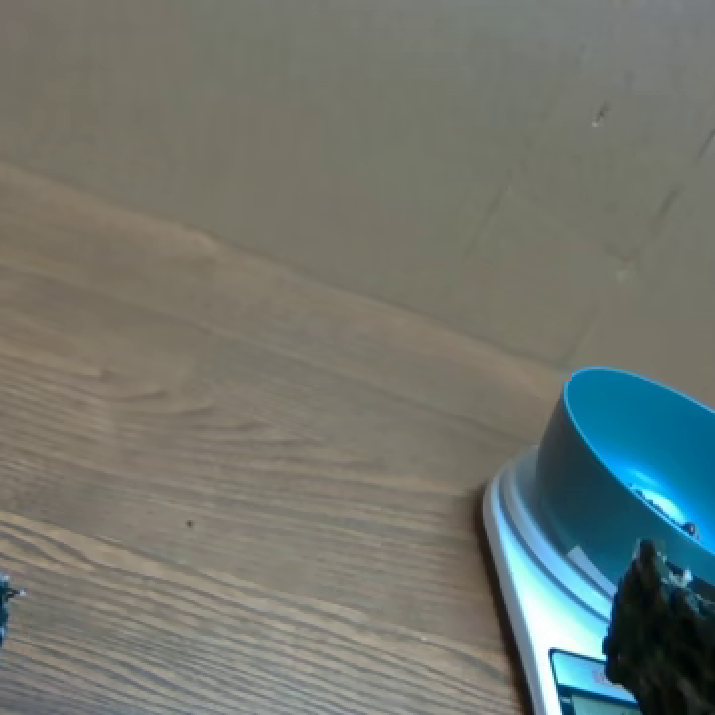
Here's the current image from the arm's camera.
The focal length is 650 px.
1. Could you work out how far sideways the hand must move to line up with the white scale at (x=559, y=594) in centimetres? Use signs: + is right.
12.5
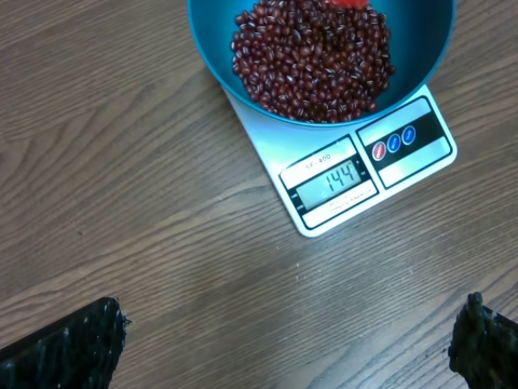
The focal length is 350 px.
2. Could you work out how far sideways the hand must move to line up with the blue bowl at (x=419, y=17) in centimetres? Positive means right.
9.1
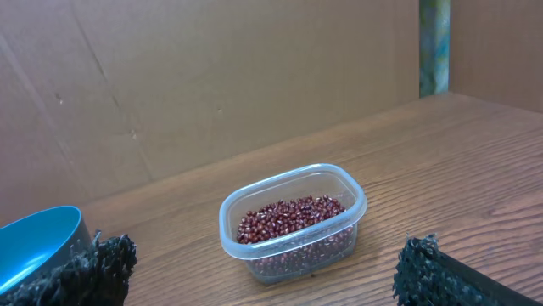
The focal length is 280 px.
3. Could you work out how far sideways the hand must move to line up with the blue bowl at (x=38, y=238) in centimetres? Positive means right.
-31.9
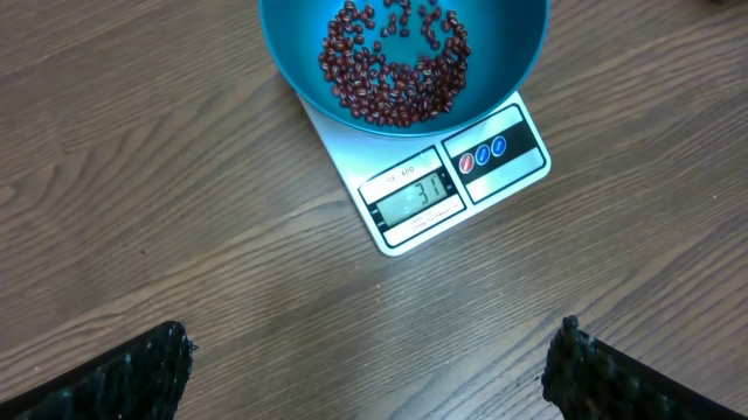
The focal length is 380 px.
4. Could you work out how far sideways the hand must move to line up with the blue bowl at (x=505, y=22) in centimetres? Count right as positive.
8.9
